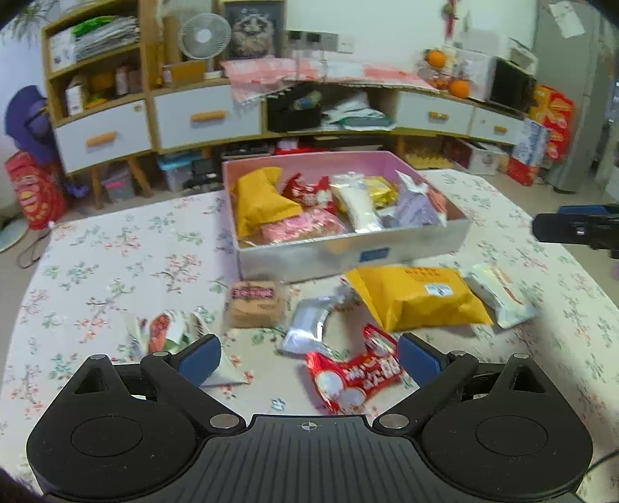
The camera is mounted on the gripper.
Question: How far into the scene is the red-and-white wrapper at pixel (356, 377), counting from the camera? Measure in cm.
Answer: The distance between the lens and the red-and-white wrapper at pixel (356, 377) is 17.7 centimeters.

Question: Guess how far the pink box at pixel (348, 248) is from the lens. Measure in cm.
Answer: The camera is separated from the pink box at pixel (348, 248) by 25.4 centimeters.

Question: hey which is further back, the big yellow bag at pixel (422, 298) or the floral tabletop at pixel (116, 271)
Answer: For the big yellow bag at pixel (422, 298) versus the floral tabletop at pixel (116, 271), the deeper object is the floral tabletop.

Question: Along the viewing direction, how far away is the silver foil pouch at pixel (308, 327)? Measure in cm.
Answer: From the viewpoint of this photo, the silver foil pouch at pixel (308, 327) is 21.2 centimeters away.

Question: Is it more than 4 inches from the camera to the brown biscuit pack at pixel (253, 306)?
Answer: yes

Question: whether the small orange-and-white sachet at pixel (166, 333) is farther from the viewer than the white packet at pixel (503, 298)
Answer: no

